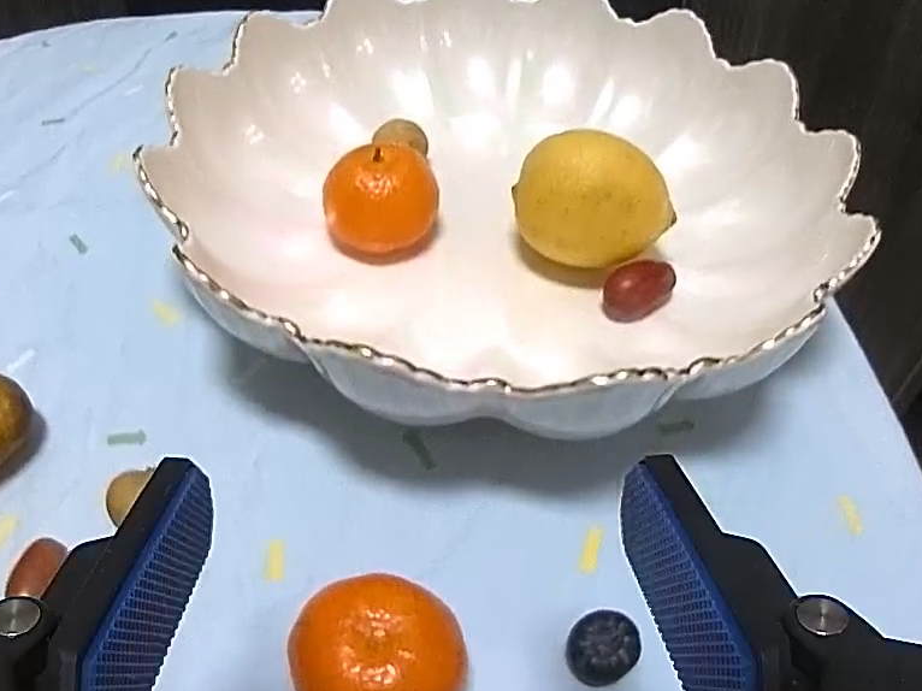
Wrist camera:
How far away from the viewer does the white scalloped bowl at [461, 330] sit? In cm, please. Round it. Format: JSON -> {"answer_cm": 27}
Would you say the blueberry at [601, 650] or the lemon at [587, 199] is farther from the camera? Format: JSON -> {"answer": "lemon"}
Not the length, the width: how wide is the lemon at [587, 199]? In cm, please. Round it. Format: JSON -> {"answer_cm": 6}
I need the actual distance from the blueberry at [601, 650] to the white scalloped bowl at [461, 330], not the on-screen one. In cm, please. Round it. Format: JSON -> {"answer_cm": 13}
